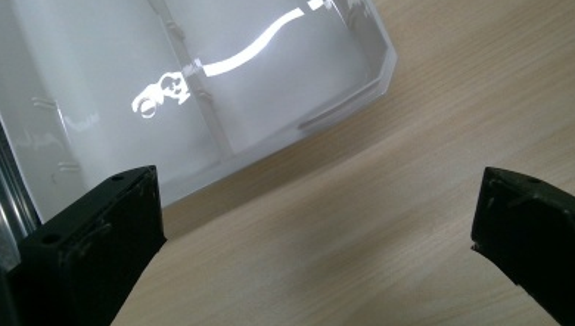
### Where along the depth axis is the matt wood-grain desk @ (x=388, y=227), counting from the camera? No need to be exact.
6 in.

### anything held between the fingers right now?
No, nothing held

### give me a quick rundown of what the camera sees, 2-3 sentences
A translucent whitish plastic tray sits at the upper left on a light wood-grain surface, with bright light reflections on it. Two black gripper fingers come in from the left and right edges with an open gap between them. Part of a shiny metallic item shows at the far left edge.

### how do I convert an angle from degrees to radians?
Multiply the degrees by pi and divide by 180.

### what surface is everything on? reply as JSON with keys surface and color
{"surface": "wood-grain tabletop", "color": "light brown"}

### Of the two, the spot at (x=419, y=49) and the spot at (x=58, y=236), which is closest to the camera?
The spot at (x=58, y=236).

### Between the spot at (x=81, y=241) and the spot at (x=142, y=99), which is nearer the lens?
The spot at (x=81, y=241).

